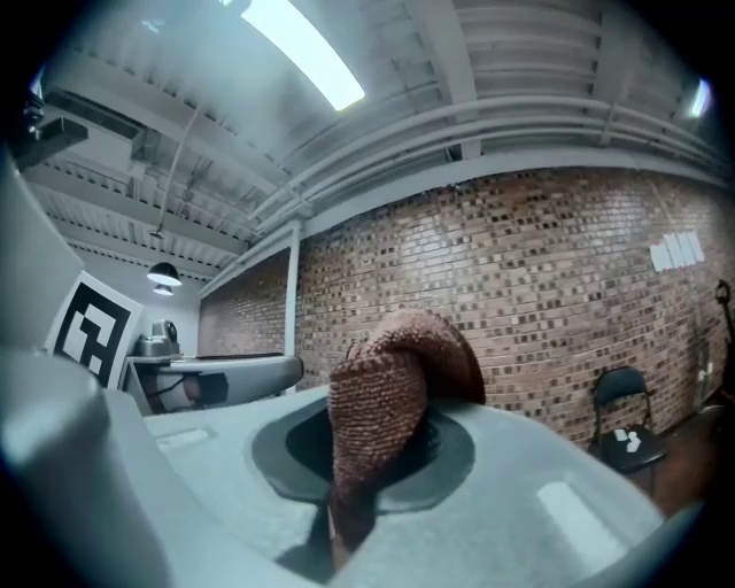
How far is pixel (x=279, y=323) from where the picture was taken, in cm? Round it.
197cm.
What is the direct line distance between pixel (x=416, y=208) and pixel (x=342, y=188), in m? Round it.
0.98m.
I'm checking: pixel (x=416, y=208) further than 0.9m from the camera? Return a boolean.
True
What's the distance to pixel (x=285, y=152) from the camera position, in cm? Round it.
138cm.
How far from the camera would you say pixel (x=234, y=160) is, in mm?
1081mm.
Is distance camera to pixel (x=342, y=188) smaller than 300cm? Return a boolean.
True
